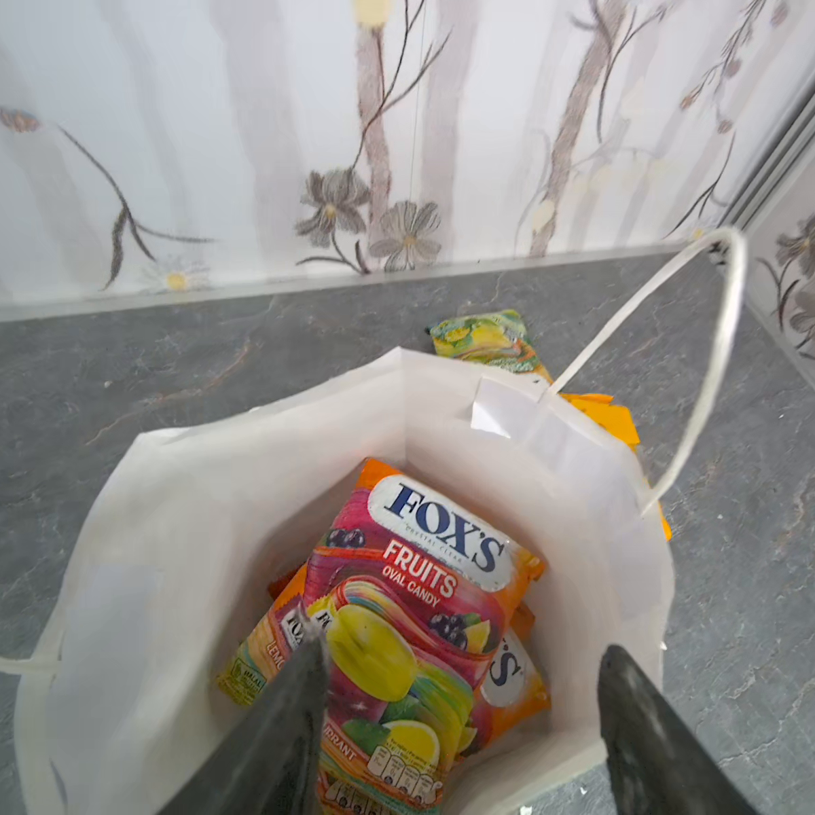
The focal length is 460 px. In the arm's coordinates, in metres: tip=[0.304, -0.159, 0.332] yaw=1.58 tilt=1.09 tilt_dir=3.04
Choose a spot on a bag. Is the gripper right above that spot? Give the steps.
Bag: at (219, 499)
Spot straight below the gripper: (390, 711)
Error right in the picture ≈ -0.098 m
Error up in the picture ≈ 0.086 m
Picture right, in the arm's axes = (cos(yaw), sin(yaw)) = (cos(1.58), sin(1.58)) = (-0.009, 1.000)
Picture up, in the arm's axes = (-sin(yaw), cos(yaw)) = (-1.000, -0.009)
Move = error right × picture right + error up × picture up = -0.098 × (-0.009, 1.000) + 0.086 × (-1.000, -0.009) = (-0.085, -0.099) m
Target = tip + move = (0.304, -0.159) + (-0.085, -0.099) = (0.219, -0.258) m
Distance to move = √((-0.085)² + (-0.099)²) = 0.130 m
Lined up (within 0.02 m)? 0.130 ≥ 0.02, so no
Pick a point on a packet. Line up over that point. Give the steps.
Packet: at (414, 581)
Spot straight below the gripper: (390, 711)
Error right in the picture ≈ 0.009 m
Error up in the picture ≈ 0.059 m
Picture right, in the arm's axes = (cos(yaw), sin(yaw)) = (cos(1.58), sin(1.58)) = (-0.009, 1.000)
Picture up, in the arm's axes = (-sin(yaw), cos(yaw)) = (-1.000, -0.009)
Move = error right × picture right + error up × picture up = 0.009 × (-0.009, 1.000) + 0.059 × (-1.000, -0.009) = (-0.059, 0.008) m
Target = tip + move = (0.304, -0.159) + (-0.059, 0.008) = (0.245, -0.151) m
Distance to move = √((-0.059)² + 0.008²) = 0.060 m
Already lined up (within 0.02 m)? 0.060 ≥ 0.02, so no
